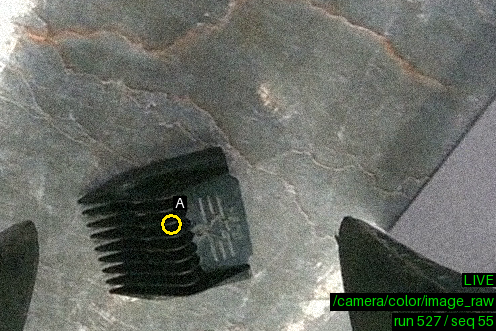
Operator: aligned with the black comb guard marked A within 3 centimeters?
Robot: Yes.
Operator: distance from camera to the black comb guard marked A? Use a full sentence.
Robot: The camera sees the black comb guard marked A at a depth of 17.1 centimeters.
